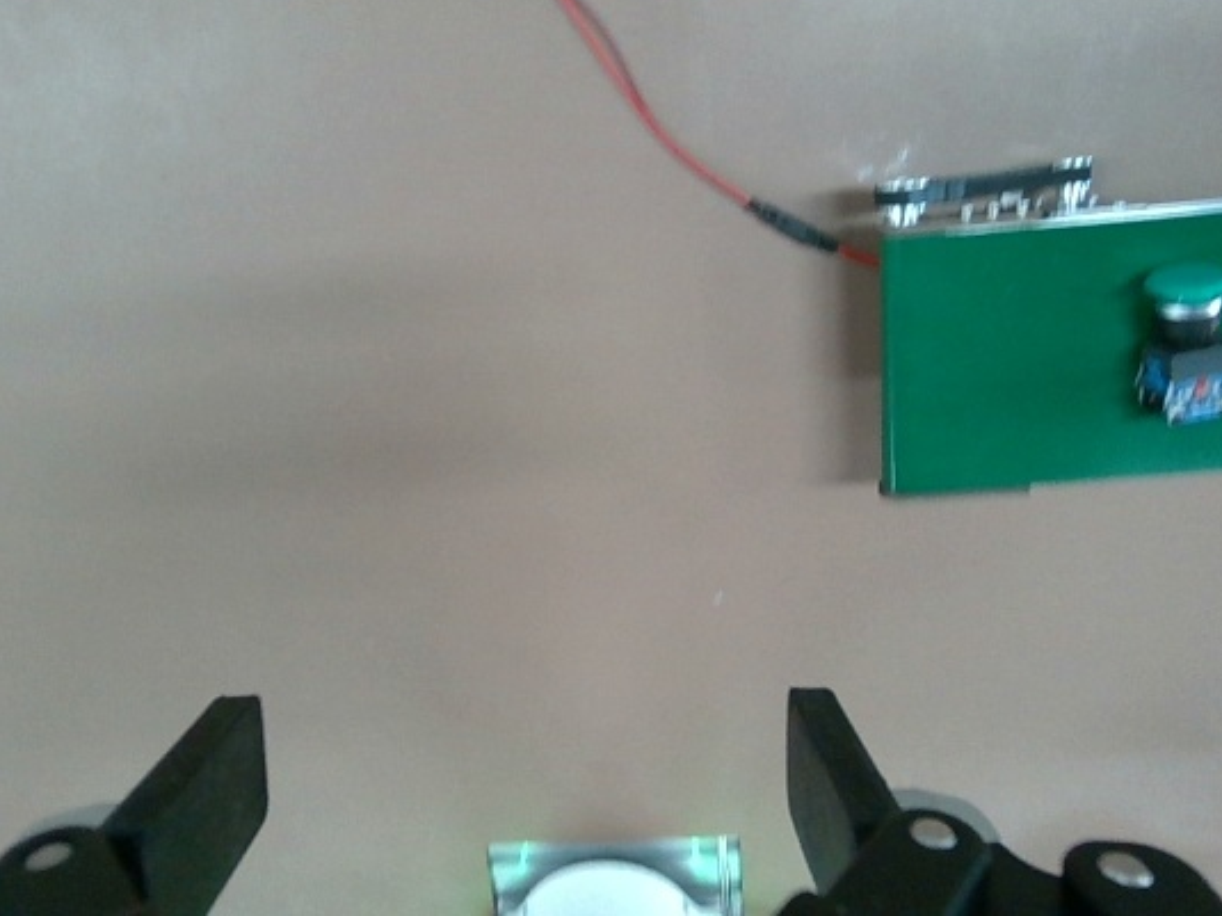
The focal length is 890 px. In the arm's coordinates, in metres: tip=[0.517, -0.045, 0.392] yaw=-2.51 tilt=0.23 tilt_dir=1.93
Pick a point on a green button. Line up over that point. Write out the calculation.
Green button: pixel (1191, 282)
Where the gripper would land: (610, 279)
Gap right in the picture: about 0.302 m
Gap up in the picture: about 0.013 m
Picture right, in the arm's axes = (cos(yaw), sin(yaw)) = (cos(-2.51), sin(-2.51)) = (-0.807, -0.590)
Picture up, in the arm's axes = (-sin(yaw), cos(yaw)) = (0.590, -0.807)
Move = gap right * picture right + gap up * picture up = 0.302 * (-0.807, -0.590) + 0.013 * (0.590, -0.807) = (-0.236, -0.189) m
Target = tip + move = (0.517, -0.045) + (-0.236, -0.189) = (0.281, -0.234) m
Distance to move = sqrt((-0.236)^2 + (-0.189)^2) = 0.302 m
Already lined up (within 0.02 m)? 0.302 >= 0.02, so no
